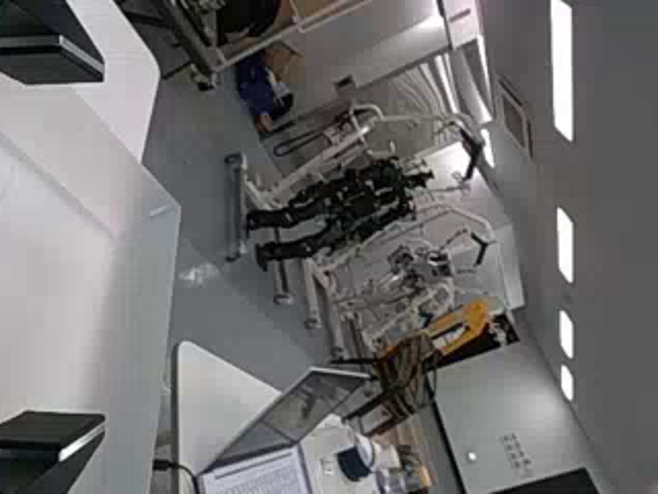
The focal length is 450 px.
- nearer to lens (pixel x=449, y=320 / pixel x=270, y=453): Pixel x=270, y=453
- true distance pixel x=377, y=385 to pixel x=249, y=126: 296 cm
- pixel x=377, y=385 distance from viewpoint: 450 cm
- pixel x=453, y=250 depth from viewpoint: 402 cm
- measured depth of pixel x=249, y=126: 464 cm
- camera-to-pixel x=208, y=283 distance: 259 cm
